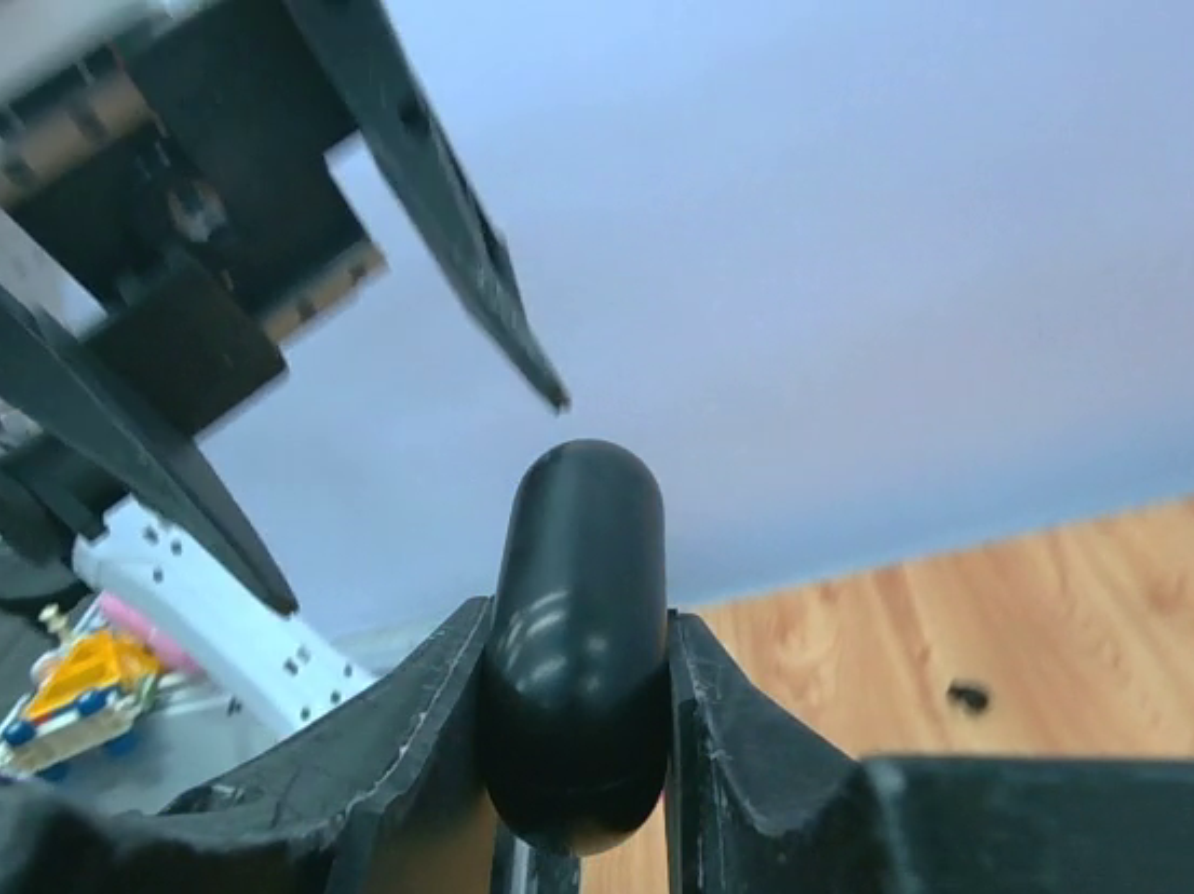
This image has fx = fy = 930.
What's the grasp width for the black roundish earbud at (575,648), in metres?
roughly 0.022 metres
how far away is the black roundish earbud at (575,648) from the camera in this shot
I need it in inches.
roughly 4.3 inches
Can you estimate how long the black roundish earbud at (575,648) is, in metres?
roughly 0.059 metres
